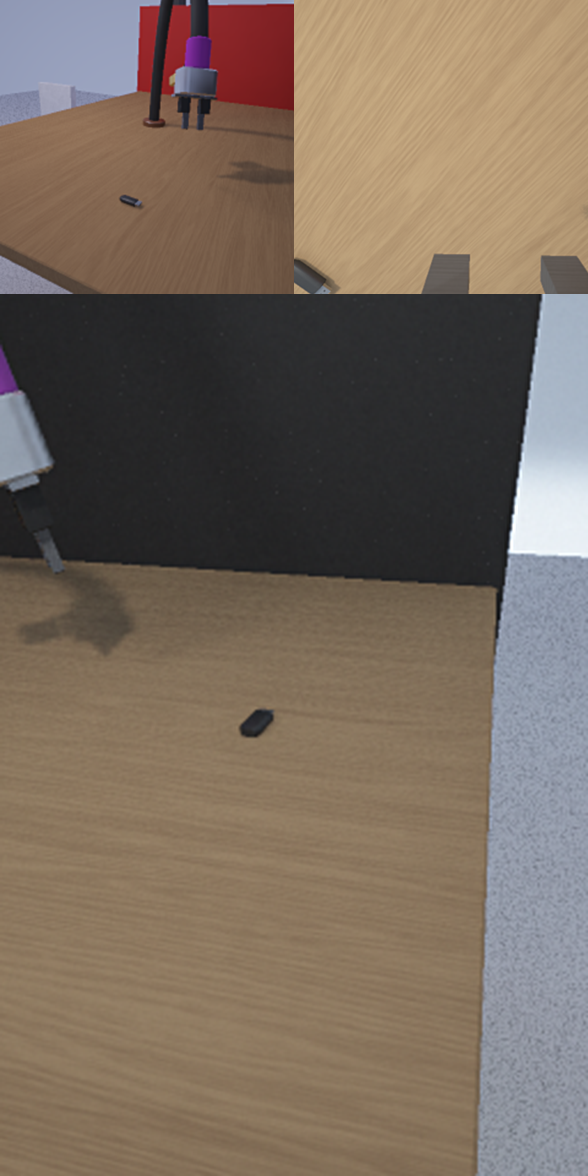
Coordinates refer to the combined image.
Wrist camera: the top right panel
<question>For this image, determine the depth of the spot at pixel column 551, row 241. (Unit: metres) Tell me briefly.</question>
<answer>The spot at pixel column 551, row 241 is at a depth of 0.224 m.</answer>
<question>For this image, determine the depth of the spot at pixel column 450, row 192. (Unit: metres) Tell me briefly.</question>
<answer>The spot at pixel column 450, row 192 is at a depth of 0.226 m.</answer>
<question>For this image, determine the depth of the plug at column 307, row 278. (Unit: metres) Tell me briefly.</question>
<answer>The plug at column 307, row 278 is at a depth of 0.272 m.</answer>
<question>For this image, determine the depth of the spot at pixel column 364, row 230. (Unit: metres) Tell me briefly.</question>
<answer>The spot at pixel column 364, row 230 is at a depth of 0.254 m.</answer>
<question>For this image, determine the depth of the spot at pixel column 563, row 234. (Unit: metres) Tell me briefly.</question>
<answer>The spot at pixel column 563, row 234 is at a depth of 0.220 m.</answer>
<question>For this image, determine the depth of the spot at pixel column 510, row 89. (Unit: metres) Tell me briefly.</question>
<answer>The spot at pixel column 510, row 89 is at a depth of 0.189 m.</answer>
